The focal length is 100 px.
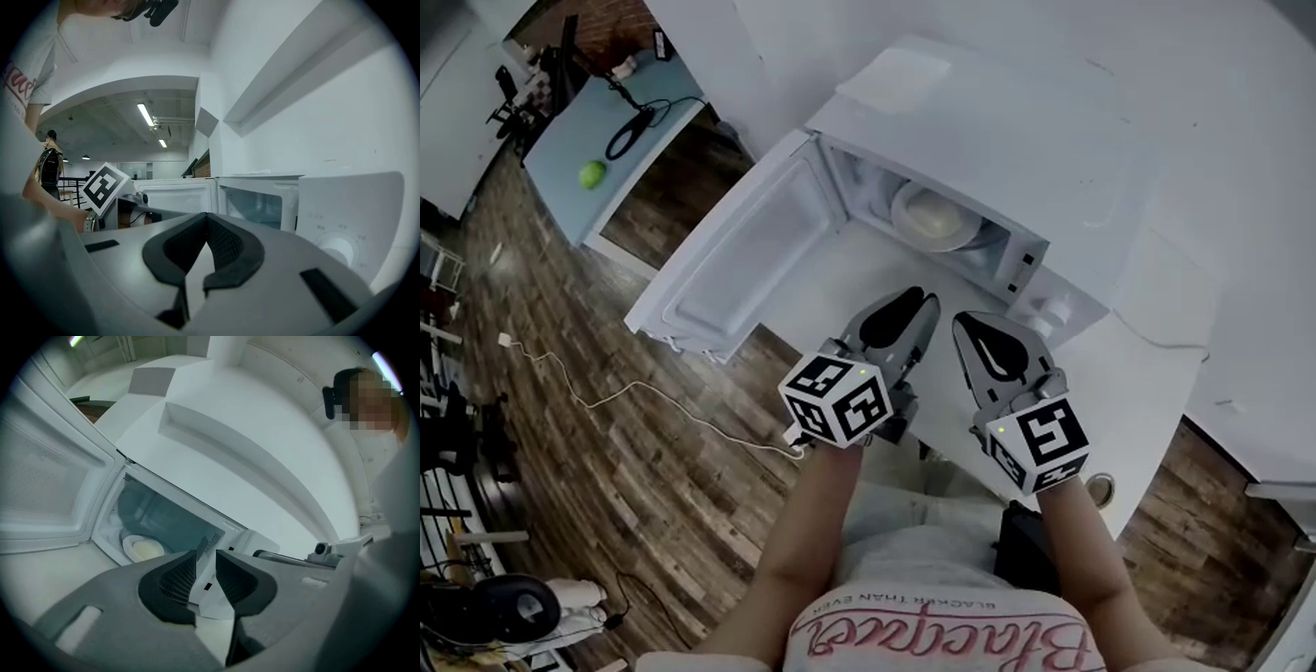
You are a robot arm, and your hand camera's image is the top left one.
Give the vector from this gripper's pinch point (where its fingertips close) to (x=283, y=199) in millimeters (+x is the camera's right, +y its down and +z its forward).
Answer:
(121, -1, 19)

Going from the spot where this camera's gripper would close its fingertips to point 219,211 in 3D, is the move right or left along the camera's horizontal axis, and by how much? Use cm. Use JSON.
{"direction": "right", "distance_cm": 5.1}

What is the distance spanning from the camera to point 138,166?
197.98 inches

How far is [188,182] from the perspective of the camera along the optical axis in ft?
1.268

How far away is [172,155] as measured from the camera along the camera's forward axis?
5165mm

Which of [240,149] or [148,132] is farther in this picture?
[148,132]

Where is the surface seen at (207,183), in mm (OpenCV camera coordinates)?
(-5, 73, 397)

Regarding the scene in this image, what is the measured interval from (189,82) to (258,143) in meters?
1.090

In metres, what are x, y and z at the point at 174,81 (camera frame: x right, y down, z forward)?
(-0.403, -1.003, 0.939)

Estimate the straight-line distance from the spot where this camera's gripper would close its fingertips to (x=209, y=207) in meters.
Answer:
0.306

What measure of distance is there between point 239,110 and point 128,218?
0.798 meters

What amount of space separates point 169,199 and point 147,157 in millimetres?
5583

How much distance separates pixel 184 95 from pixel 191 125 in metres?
1.356

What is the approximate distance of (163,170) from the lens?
5136 mm

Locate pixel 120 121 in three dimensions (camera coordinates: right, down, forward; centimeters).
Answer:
(-368.8, -182.0, 313.6)

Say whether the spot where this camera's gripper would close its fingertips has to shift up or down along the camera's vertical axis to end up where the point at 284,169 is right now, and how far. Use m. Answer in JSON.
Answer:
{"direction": "up", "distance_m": 0.031}

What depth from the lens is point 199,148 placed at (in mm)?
2316

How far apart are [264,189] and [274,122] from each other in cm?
49.7

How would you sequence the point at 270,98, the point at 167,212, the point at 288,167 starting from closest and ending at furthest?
the point at 167,212, the point at 288,167, the point at 270,98

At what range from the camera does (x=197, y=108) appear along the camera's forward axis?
3.132ft

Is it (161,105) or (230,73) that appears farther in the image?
(161,105)

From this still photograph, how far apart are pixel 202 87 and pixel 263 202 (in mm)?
1066

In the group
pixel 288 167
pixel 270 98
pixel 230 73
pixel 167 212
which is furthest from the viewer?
pixel 230 73

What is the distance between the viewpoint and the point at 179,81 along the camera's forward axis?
948mm

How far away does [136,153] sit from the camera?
485.2 centimetres

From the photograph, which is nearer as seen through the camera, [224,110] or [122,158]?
[224,110]

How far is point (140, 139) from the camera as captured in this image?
16.176ft
